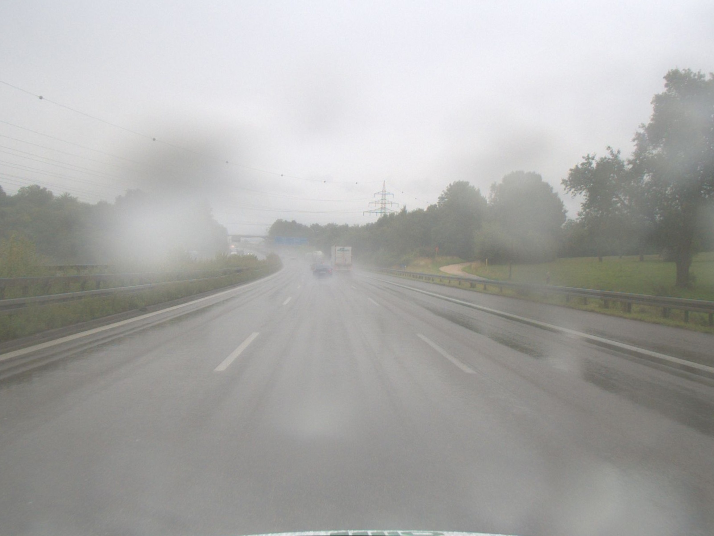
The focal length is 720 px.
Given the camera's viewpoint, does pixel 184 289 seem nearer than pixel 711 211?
Yes

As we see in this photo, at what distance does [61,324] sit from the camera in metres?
16.4

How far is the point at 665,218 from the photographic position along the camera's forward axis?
61158 mm

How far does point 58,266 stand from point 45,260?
0.42 metres

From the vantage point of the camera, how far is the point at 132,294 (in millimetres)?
22574

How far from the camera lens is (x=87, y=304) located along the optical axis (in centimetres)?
1859

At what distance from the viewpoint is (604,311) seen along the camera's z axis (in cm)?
2476

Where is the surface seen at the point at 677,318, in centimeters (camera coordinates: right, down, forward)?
(957, 143, 2163)

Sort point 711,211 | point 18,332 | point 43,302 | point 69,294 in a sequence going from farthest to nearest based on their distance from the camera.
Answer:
1. point 711,211
2. point 69,294
3. point 43,302
4. point 18,332

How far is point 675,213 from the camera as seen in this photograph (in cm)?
6483

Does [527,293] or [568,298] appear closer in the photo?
[568,298]

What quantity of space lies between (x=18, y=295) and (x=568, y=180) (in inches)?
2085

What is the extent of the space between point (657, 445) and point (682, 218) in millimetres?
59410

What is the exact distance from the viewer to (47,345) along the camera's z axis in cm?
1336

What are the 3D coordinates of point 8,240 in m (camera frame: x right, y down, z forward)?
(-9.87, -0.73, 20.33)

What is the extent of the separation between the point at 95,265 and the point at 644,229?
164 ft

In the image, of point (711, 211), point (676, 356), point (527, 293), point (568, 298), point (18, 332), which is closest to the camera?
point (676, 356)

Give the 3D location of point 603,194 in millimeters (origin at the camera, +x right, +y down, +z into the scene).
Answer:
(20636, -5881, 60562)

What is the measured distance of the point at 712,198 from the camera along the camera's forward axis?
2120 inches

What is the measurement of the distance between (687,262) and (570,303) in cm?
3719

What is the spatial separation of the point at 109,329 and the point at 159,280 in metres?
11.7

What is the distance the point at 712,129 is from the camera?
53603mm

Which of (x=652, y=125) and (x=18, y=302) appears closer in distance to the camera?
(x=18, y=302)
